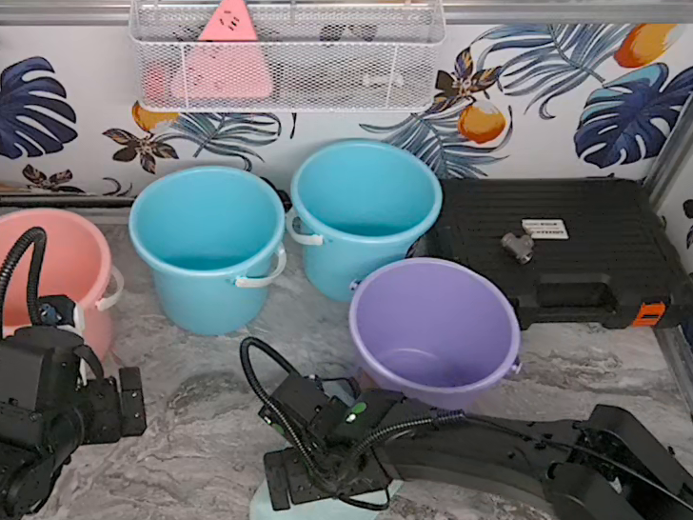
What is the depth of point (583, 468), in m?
0.527
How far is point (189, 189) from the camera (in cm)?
102.8
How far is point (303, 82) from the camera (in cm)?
90.3
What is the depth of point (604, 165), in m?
1.202
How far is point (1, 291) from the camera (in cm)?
54.3
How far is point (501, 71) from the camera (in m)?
1.046
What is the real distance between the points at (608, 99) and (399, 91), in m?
0.379
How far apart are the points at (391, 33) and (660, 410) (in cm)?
64.8
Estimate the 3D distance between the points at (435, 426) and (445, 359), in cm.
46.5
